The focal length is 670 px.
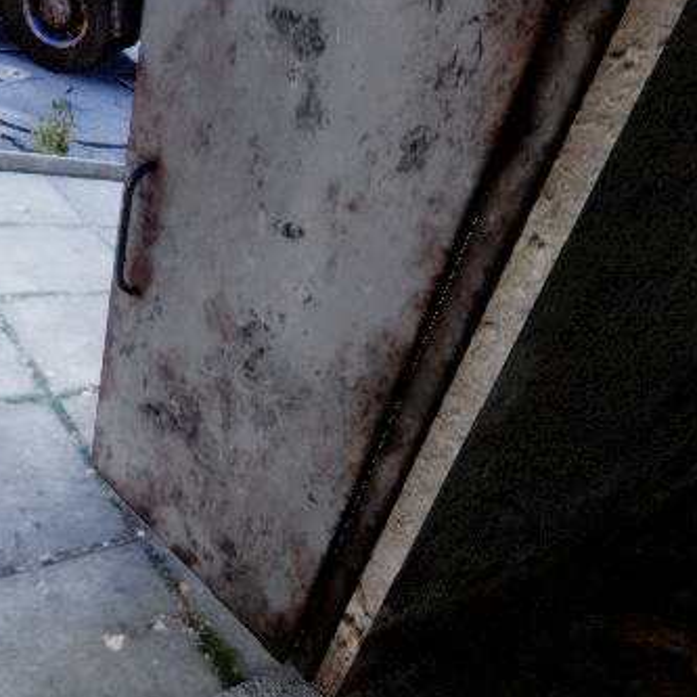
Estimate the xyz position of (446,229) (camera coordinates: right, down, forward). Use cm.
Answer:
(21, -24, 150)

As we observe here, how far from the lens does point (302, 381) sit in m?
1.85

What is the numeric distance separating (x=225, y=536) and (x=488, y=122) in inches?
59.5

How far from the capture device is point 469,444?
1620mm

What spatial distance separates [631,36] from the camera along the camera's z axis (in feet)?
4.18

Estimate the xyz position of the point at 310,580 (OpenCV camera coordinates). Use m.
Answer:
(-0.12, 0.72, 1.97)

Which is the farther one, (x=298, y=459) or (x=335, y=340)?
(x=298, y=459)

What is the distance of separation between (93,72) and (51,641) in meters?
9.10

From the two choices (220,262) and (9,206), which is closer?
(220,262)

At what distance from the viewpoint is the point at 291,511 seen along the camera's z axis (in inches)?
77.5

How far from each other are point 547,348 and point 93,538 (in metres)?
1.86

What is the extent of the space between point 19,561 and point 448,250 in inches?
74.1

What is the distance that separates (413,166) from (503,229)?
0.81 feet

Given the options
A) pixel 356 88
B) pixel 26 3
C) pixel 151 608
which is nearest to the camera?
pixel 356 88

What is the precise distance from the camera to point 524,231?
1.45 meters

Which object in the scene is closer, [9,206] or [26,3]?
[9,206]

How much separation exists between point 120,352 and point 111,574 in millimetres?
819

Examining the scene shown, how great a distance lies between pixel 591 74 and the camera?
4.32 feet

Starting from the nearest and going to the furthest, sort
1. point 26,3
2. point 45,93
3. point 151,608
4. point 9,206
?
point 151,608 < point 9,206 < point 45,93 < point 26,3

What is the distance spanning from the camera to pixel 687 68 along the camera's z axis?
1313 millimetres

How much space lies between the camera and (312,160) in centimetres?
171

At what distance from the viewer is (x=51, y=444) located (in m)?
2.89

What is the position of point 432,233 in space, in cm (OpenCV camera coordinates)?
(18, -24, 153)
